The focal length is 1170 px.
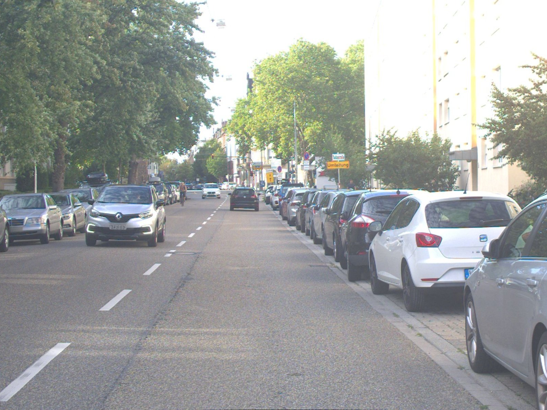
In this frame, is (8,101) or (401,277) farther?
(8,101)

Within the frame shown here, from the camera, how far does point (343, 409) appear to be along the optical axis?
813 cm

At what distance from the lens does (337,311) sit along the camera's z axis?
47.5ft

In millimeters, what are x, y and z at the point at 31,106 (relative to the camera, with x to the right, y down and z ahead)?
(-8879, -3589, 43082)

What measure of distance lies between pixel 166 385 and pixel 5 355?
2.10m

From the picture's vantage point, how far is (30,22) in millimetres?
41737

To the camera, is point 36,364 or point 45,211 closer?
point 36,364

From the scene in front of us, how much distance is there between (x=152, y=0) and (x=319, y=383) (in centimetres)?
5855

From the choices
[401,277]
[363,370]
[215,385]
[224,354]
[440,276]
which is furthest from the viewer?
[401,277]

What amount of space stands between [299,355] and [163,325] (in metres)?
2.67

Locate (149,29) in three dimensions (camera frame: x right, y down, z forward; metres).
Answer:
(-7.61, -10.78, 72.23)

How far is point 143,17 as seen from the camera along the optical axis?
6737 centimetres

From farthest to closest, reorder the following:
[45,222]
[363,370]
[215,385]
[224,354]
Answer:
[45,222] > [224,354] > [363,370] > [215,385]

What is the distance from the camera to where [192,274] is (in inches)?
794

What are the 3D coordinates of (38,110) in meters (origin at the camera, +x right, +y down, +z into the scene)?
(-8.70, -3.48, 43.35)

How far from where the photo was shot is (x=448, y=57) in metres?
70.9

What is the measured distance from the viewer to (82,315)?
13.6 meters

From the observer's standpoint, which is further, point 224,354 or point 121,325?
point 121,325

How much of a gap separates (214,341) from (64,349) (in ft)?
4.93

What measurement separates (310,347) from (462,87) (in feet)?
181

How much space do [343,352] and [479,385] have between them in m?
1.96

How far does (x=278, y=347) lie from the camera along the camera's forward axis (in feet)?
36.6

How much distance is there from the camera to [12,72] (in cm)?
4385
